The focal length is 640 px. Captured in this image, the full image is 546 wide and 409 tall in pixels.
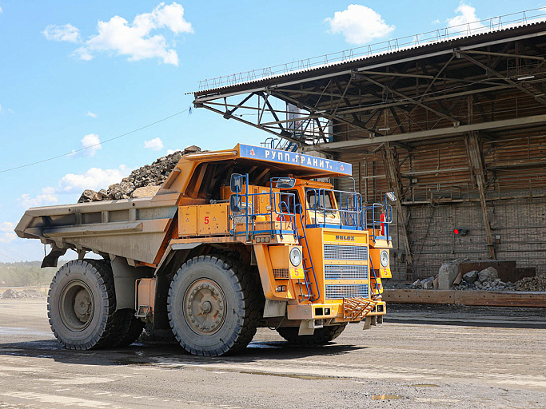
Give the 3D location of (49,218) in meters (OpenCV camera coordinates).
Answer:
(-4.67, 0.29, 13.33)

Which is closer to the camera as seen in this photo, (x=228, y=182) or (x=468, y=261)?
(x=228, y=182)

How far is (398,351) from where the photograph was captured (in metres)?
10.7

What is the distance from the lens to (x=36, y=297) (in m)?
39.1

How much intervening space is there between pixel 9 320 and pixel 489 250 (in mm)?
20277

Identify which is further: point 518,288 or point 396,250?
point 396,250

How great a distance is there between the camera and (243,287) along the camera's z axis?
10.2m

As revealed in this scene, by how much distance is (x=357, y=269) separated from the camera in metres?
11.1

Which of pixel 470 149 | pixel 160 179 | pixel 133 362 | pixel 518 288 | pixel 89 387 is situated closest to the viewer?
pixel 89 387

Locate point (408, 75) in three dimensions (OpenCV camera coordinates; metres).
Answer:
(5.39, -5.15, 25.58)

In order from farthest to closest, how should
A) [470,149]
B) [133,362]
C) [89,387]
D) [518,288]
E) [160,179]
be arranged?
[470,149] > [518,288] > [160,179] > [133,362] > [89,387]

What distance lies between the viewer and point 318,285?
10.3 meters

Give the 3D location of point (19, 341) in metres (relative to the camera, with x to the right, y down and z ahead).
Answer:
(-5.40, 2.92, 13.60)

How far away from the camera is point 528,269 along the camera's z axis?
1082 inches

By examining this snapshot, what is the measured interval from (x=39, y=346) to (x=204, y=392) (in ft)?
22.3

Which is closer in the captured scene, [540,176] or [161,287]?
[161,287]

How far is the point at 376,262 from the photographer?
11800 mm

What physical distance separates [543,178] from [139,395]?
81.1 ft

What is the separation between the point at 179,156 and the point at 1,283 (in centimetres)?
5673

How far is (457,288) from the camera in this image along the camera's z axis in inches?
1011

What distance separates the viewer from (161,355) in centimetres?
1094

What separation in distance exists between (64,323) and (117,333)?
116 cm

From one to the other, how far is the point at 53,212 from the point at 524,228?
21.7m
